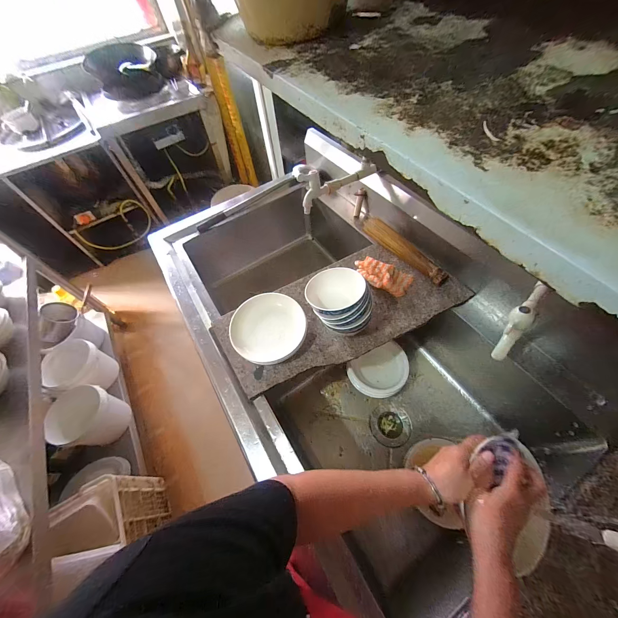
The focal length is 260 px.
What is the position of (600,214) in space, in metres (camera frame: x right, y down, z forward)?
(0.196, -0.064, 0.177)

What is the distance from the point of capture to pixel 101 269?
1741mm

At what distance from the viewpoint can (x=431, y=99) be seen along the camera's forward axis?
26.8 centimetres

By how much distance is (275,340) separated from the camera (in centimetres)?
59.2

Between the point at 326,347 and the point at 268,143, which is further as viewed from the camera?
the point at 268,143

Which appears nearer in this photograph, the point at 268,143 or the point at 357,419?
the point at 357,419

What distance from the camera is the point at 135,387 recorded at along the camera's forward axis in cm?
130.7

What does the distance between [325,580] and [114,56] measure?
7.710ft

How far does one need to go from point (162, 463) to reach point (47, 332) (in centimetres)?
76.1

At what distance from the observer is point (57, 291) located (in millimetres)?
1329

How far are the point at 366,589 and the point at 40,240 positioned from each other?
7.040 feet

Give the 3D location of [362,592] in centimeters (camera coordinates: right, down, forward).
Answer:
(8.0, 42.6, 39.5)

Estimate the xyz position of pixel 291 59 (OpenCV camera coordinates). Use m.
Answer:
(-0.024, -0.337, 0.355)

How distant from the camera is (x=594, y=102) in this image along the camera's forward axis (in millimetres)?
228

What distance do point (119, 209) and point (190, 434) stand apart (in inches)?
55.73

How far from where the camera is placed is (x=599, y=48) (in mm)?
267

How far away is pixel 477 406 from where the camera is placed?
70.5 centimetres

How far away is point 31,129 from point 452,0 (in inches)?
87.51

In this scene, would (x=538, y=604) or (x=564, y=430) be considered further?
(x=564, y=430)

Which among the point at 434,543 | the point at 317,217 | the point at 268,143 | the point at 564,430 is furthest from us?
the point at 268,143

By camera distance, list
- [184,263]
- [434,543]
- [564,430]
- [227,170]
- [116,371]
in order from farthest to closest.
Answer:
[227,170], [116,371], [184,263], [434,543], [564,430]

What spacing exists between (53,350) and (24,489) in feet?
2.112

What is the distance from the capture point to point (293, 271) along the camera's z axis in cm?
109.4
